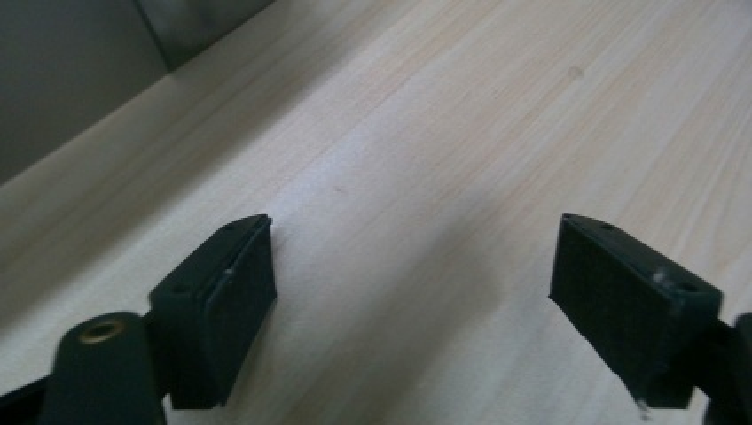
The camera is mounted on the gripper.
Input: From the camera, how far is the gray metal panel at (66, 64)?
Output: 3.3 inches.
